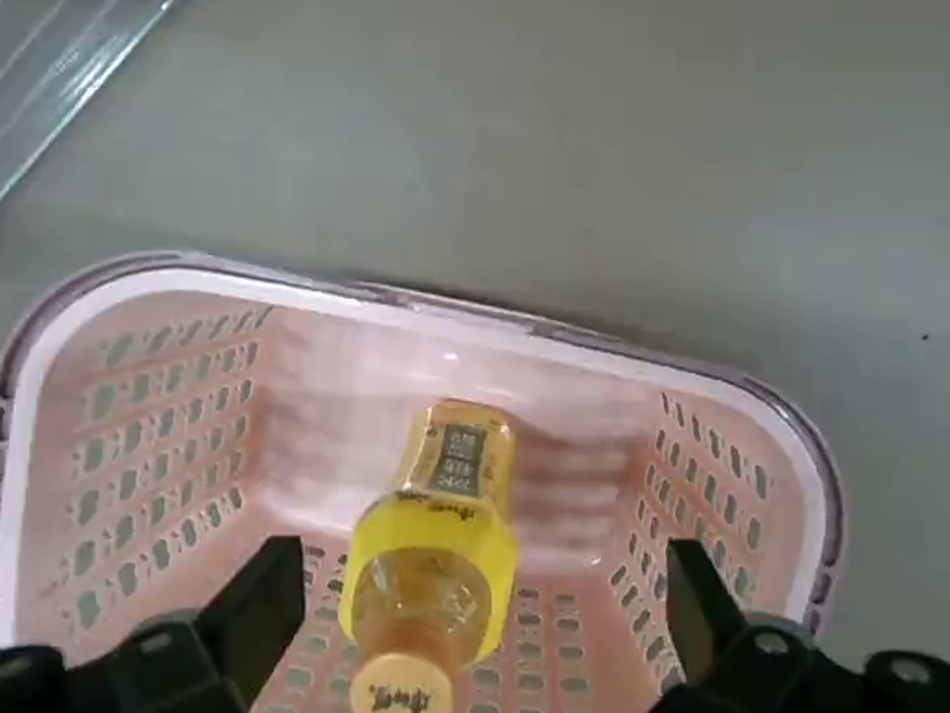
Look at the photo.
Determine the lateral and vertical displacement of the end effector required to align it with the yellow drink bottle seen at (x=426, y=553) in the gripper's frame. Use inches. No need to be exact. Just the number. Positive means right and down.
[-1, 1]
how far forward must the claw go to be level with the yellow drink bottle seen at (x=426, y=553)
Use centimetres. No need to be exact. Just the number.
5
